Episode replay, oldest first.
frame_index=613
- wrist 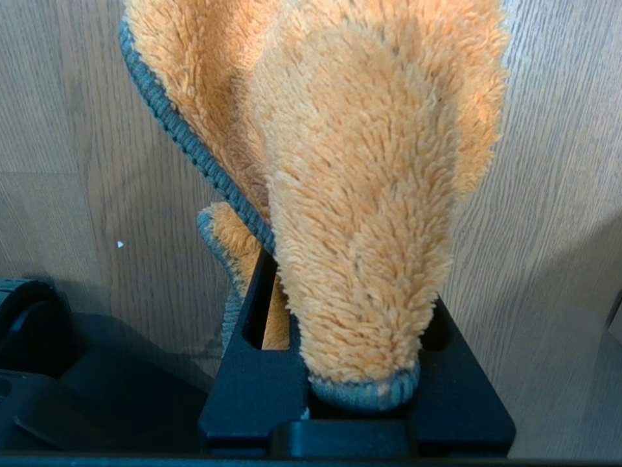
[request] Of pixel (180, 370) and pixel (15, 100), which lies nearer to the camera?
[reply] pixel (15, 100)
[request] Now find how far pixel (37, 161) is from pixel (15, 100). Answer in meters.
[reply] 0.062
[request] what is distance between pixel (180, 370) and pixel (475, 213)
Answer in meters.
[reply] 0.412
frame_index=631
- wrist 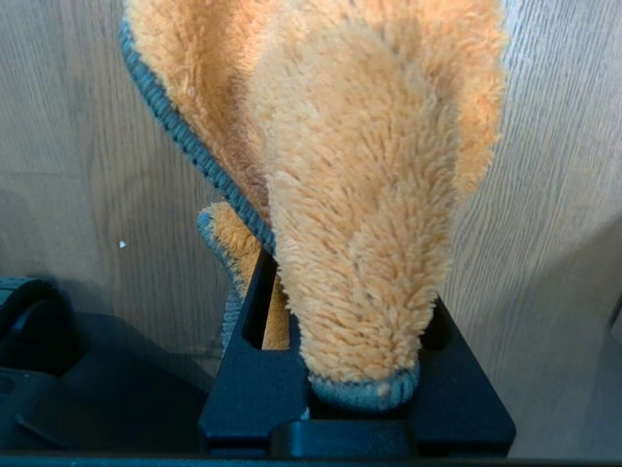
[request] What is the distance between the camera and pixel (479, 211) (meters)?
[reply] 0.438
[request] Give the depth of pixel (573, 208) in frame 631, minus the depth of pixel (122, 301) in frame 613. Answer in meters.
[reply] -0.067
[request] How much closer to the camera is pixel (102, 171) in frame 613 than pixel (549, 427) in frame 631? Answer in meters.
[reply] 0.144
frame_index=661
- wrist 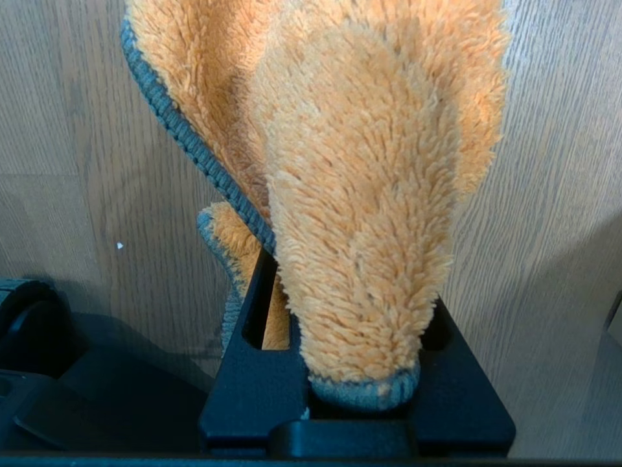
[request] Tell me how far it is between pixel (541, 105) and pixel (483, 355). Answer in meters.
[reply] 0.303
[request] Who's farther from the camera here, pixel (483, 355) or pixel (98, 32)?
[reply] pixel (483, 355)
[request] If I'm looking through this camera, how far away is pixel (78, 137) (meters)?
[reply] 0.417
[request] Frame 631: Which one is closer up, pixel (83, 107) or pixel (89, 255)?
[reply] pixel (83, 107)
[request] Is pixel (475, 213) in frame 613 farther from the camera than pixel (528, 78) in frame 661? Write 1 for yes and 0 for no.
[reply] 1
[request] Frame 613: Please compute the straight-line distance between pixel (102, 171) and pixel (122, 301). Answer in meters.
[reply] 0.166
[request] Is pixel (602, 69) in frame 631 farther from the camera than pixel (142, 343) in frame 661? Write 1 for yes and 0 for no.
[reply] 0
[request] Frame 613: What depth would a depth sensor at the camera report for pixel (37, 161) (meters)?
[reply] 0.430
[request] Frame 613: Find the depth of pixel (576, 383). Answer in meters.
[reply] 0.550
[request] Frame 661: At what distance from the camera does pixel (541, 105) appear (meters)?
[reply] 0.391
